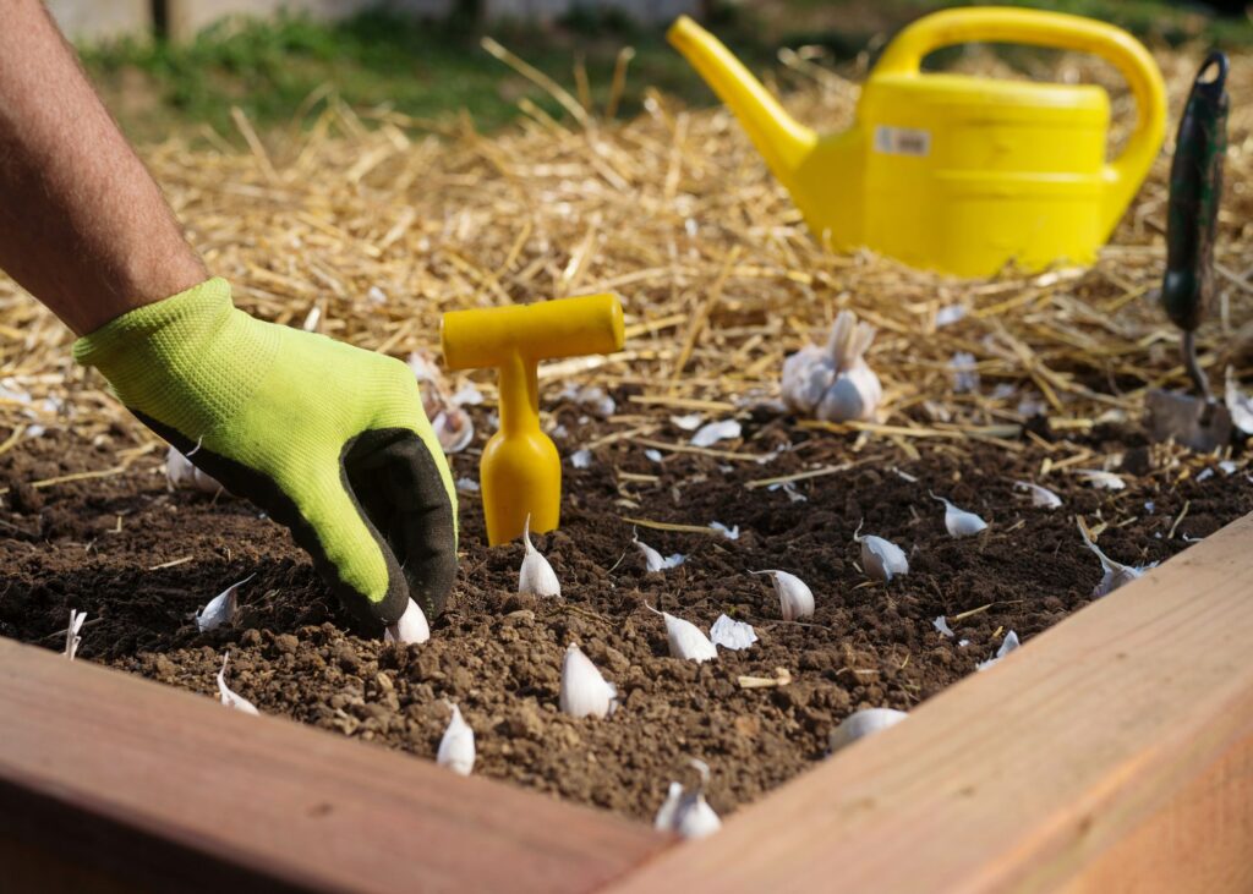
1. I'm about to grab the yellow dibber located at (x=520, y=432). How wide is it? No need to be exact.
8cm
2. teleop here, will the garlic clove located at (x=536, y=570) fit between the pads at 3.7cm open?
yes
3. What is the maximum extent of the garlic clove located at (x=536, y=570)? No need to be exact.
4cm
4. What's the depth to the trowel blade? No need to be exact.
119cm
